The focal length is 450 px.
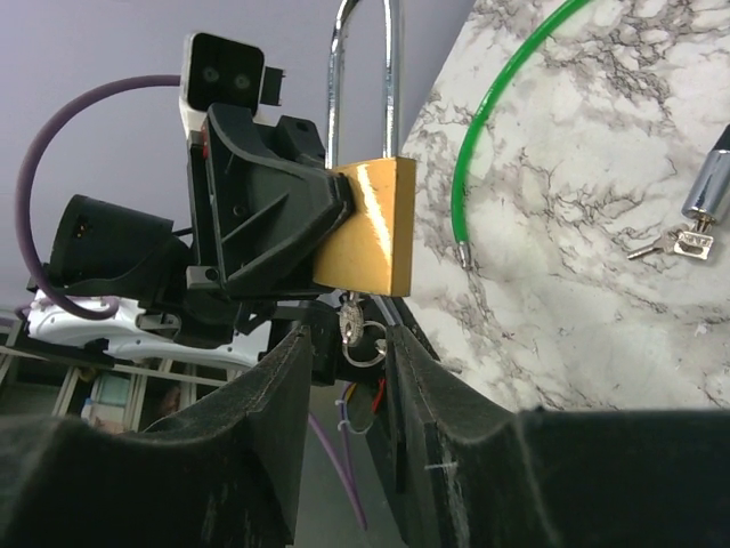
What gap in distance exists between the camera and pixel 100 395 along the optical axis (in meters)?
2.370

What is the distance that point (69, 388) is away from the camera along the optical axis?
2.272 m

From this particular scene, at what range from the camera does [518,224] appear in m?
0.420

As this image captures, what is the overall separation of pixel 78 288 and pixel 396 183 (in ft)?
0.742

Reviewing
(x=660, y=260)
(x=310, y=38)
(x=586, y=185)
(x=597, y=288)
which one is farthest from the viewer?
(x=310, y=38)

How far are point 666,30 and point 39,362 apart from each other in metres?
2.830

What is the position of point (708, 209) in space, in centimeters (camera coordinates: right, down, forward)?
(20.1, -4.0, 26.1)

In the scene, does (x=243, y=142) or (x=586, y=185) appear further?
(x=586, y=185)

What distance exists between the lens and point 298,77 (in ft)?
2.063

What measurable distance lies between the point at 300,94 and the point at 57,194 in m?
0.369

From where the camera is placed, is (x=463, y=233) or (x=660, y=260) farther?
(x=463, y=233)

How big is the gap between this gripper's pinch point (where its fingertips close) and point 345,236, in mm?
36

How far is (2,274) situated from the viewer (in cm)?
64.5

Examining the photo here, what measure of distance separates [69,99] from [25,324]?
0.303m

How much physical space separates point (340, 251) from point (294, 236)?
20mm

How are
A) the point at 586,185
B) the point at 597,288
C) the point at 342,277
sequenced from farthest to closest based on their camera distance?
the point at 586,185
the point at 597,288
the point at 342,277

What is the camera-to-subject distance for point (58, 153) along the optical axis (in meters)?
0.589

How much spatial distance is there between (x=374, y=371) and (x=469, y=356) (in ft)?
0.467

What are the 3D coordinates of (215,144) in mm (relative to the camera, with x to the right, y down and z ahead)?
(-77, -66, 223)

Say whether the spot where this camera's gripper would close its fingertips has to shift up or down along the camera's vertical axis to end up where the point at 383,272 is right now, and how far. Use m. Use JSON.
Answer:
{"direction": "up", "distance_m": 0.021}

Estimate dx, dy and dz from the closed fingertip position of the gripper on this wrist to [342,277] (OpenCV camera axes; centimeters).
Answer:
(-0.4, -1.9, 1.4)

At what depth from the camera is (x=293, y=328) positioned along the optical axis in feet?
1.579

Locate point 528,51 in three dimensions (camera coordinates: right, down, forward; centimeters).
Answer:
(16.7, -23.5, 46.2)

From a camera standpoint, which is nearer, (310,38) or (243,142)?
(243,142)

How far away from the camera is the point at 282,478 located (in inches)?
3.77

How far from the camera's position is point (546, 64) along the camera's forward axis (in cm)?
43.9

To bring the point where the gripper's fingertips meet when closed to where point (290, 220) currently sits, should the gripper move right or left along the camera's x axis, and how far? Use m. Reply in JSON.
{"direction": "left", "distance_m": 0.026}
